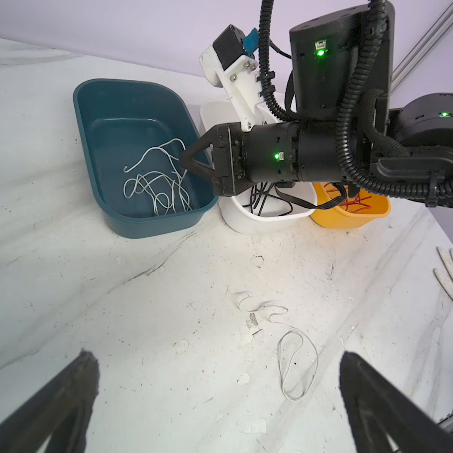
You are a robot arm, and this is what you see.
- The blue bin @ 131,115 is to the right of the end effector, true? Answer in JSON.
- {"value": false}
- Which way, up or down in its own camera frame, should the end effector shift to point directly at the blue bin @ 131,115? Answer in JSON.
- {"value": "up"}
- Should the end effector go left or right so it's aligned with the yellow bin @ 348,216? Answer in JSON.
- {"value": "right"}
